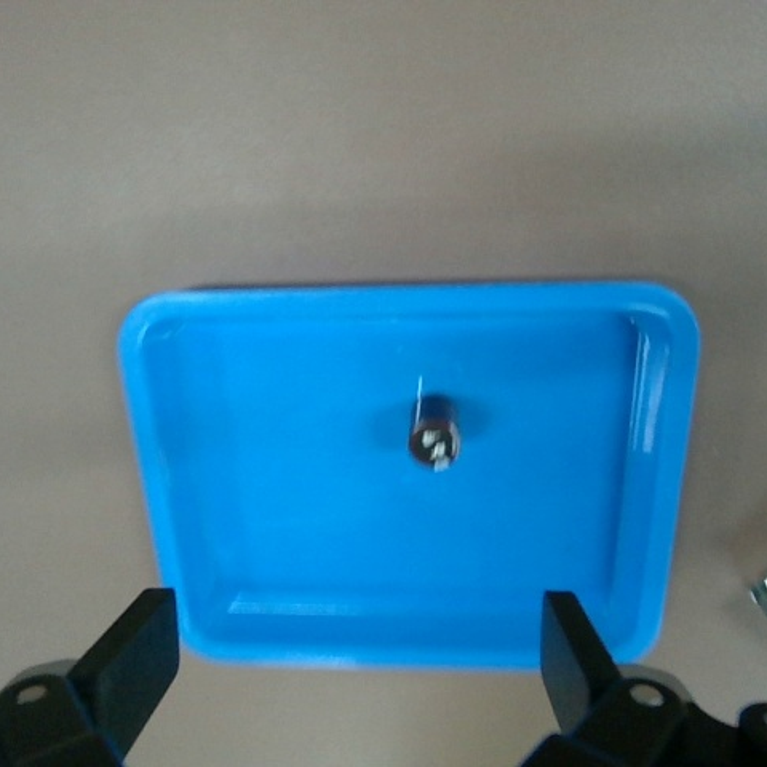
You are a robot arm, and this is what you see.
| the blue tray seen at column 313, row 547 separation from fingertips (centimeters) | 27.8 |
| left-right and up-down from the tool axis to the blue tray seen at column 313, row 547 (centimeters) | left 4.9; down 7.1 |
